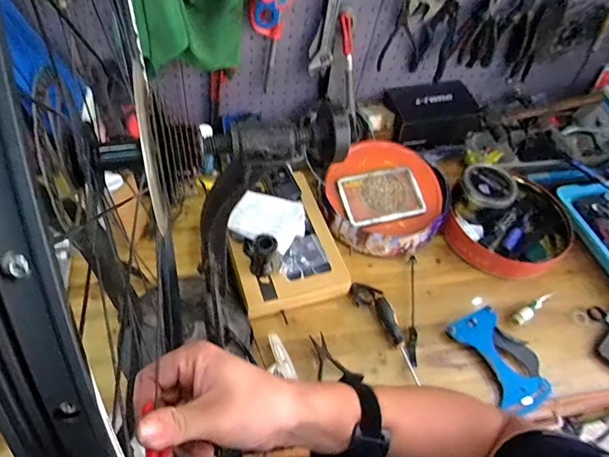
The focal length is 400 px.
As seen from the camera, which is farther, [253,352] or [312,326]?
[312,326]

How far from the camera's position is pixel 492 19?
953mm

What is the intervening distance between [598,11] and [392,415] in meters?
1.174

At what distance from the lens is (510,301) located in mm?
960

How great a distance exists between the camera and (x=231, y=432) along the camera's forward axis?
0.266 meters

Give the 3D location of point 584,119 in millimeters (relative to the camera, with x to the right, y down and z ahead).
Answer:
(795, -313, 1227)

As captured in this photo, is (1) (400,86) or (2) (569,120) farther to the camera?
(2) (569,120)

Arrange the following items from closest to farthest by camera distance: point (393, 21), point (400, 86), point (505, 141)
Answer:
point (393, 21)
point (400, 86)
point (505, 141)

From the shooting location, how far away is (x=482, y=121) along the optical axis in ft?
3.688

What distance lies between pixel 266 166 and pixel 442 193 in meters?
0.735

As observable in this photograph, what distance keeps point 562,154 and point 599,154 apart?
0.092m

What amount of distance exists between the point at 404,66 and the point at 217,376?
3.226ft

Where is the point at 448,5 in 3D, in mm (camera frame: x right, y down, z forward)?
(313, -490, 913)

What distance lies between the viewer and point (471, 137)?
1.151m

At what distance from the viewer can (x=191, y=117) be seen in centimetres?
101.4

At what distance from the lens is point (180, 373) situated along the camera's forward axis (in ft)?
0.924

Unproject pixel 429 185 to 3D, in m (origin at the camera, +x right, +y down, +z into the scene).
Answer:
(0.297, -0.103, 1.000)

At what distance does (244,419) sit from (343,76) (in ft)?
2.793

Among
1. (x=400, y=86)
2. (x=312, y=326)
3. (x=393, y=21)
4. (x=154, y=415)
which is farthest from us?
(x=400, y=86)

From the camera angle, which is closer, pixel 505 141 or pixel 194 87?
pixel 194 87

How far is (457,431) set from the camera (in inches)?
14.77

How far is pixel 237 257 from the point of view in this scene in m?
0.830

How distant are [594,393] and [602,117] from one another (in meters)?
0.778
